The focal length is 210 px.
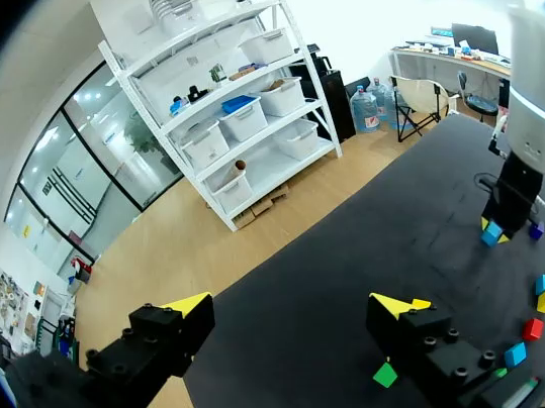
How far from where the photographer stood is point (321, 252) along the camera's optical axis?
0.409m

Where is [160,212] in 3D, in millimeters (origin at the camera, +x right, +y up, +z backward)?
(-1447, -89, -2471)

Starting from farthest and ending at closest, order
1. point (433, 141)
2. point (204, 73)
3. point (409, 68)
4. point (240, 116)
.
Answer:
point (409, 68)
point (204, 73)
point (240, 116)
point (433, 141)

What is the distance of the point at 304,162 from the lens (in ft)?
5.498

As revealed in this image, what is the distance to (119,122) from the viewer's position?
209.0 centimetres

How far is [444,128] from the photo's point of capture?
506 mm

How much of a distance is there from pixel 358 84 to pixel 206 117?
5.220ft

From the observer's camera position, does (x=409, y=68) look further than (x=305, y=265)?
Yes

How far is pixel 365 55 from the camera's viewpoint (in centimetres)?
185.1

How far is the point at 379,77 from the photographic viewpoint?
6.733 ft

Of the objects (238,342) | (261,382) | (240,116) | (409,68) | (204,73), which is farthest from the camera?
(409,68)

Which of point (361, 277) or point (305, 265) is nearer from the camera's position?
point (361, 277)

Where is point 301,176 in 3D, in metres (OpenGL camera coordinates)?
(0.246, 0.237, -1.787)

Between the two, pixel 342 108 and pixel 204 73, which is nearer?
pixel 204 73

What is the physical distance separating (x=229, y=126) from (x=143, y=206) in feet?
7.383

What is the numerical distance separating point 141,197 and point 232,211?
1.956 m

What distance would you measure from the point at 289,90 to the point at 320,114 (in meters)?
0.431

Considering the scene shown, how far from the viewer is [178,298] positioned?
142.3 centimetres

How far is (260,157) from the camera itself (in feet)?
6.383

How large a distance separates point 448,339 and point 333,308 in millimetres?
305

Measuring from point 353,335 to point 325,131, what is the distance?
5.737 ft

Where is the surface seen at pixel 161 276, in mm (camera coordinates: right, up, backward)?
(-1026, -634, -1670)

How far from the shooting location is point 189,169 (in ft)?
4.204
